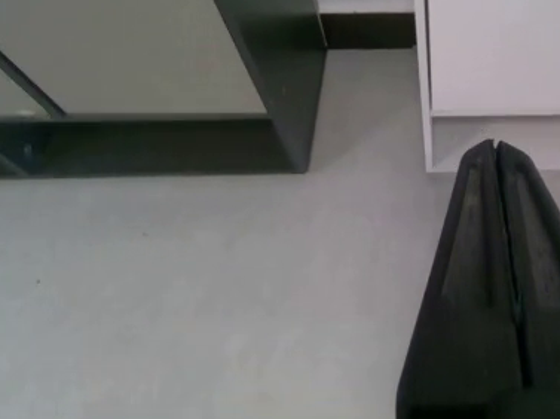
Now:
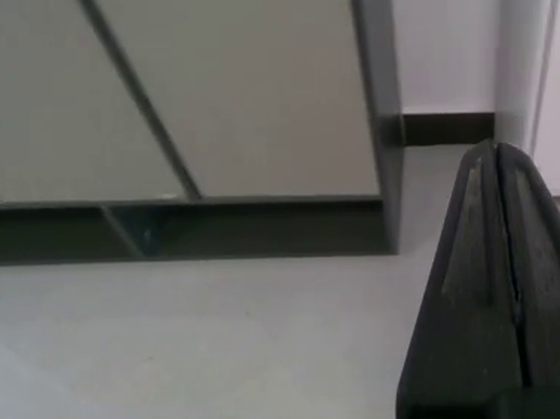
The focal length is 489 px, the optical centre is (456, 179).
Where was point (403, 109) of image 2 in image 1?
[319, 7]
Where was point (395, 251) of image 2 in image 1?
[303, 169]
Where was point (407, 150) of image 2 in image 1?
[329, 54]
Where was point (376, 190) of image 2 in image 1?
[262, 109]
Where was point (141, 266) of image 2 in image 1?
[31, 183]
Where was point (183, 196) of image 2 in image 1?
[42, 113]
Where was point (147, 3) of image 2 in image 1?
out of view
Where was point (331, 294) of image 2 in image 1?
[232, 216]
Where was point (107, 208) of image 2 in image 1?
out of view
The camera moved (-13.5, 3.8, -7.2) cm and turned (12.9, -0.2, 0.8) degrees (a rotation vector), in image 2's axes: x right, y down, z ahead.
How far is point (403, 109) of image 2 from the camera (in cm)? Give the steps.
In image 1: (319, 7)
Lens distortion: small
Corrected for the turn = (319, 7) rotated by (-12.9, 0.2, -0.8) degrees = (326, 125)
Parallax in x = 326 − 403 = -77 px
Pixels from centre = 326 − 456 = -130 px
Depth = (focal length × move right − pixels from centre × move ahead) / parallax = (489 × (-13.5) − (-130) × (-7.2)) / (-77) = (-6601.5 − 936) / (-77) = -7537.5 / (-77) = 97.9 cm
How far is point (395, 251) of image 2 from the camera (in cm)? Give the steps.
In image 1: (303, 169)
Lens distortion: small
Corrected for the turn = (303, 169) rotated by (-12.9, 0.2, -0.8) degrees = (302, 283)
Parallax in x = 302 − 395 = -93 px
Pixels from centre = 302 − 456 = -154 px
Depth = (focal length × move right − pixels from centre × move ahead) / parallax = (489 × (-13.5) − (-154) × (-7.2)) / (-93) = (-6601.5 − 1108.8) / (-93) = -7710.3 / (-93) = 82.9 cm
